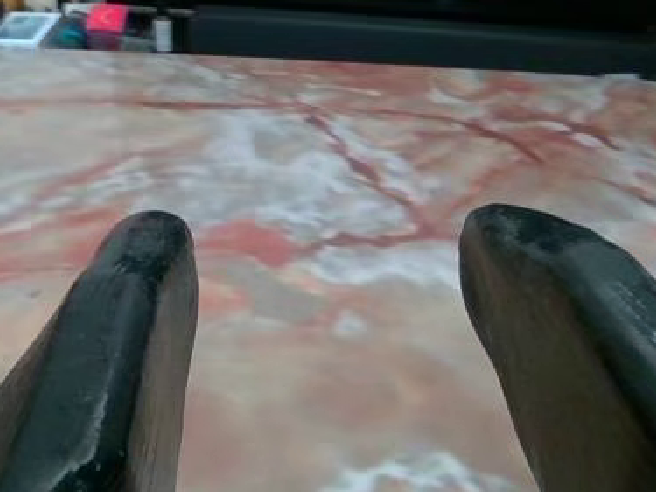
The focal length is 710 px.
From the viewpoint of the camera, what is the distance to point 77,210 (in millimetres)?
448

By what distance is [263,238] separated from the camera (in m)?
0.438

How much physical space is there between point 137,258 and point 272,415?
0.823 ft

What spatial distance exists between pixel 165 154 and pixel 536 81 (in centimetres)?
40.2

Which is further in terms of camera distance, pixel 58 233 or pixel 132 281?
pixel 58 233

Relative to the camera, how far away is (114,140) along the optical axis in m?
0.539

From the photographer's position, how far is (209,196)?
0.476 meters

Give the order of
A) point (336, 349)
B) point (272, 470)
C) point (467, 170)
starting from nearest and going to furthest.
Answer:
point (272, 470) < point (336, 349) < point (467, 170)

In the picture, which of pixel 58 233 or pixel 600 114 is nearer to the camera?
pixel 58 233

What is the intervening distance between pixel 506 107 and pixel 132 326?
2.071 ft

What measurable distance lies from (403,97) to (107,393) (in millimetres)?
625

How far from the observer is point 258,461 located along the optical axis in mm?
299

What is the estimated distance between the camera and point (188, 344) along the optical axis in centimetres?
9.3

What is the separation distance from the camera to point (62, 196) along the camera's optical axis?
0.461m

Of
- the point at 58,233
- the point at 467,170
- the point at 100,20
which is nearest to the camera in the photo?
the point at 58,233

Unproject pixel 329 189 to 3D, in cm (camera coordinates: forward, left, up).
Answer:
(49.6, 0.0, 4.0)

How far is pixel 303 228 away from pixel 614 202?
0.744ft

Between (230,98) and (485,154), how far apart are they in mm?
229

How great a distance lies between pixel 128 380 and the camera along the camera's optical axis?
6.2 centimetres

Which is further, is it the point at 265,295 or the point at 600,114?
the point at 600,114

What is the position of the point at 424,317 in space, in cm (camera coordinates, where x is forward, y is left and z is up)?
(38.7, -5.0, -3.7)

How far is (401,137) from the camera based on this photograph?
0.583 metres

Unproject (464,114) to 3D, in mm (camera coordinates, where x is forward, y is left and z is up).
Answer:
(633, -119, 117)
